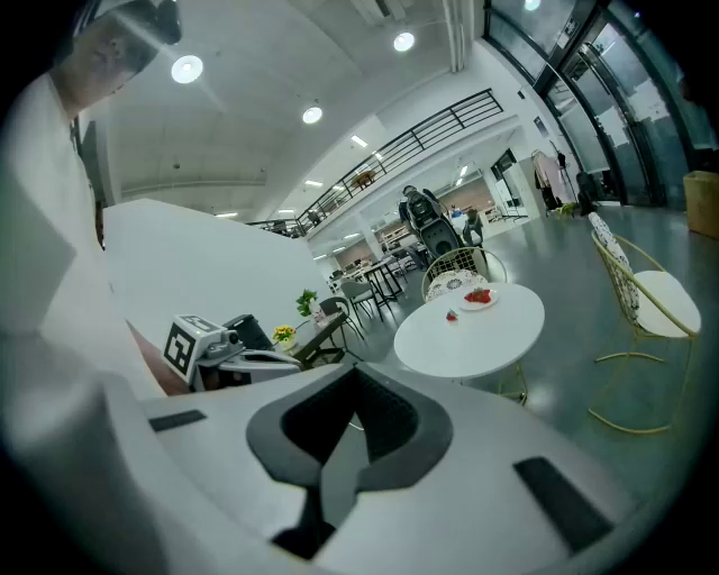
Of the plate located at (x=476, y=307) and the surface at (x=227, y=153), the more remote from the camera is the surface at (x=227, y=153).
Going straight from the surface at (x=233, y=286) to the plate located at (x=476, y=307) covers 9.7 feet.
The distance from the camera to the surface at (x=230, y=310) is 6.9 feet.
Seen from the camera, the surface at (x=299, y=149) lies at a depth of 13.8 feet.
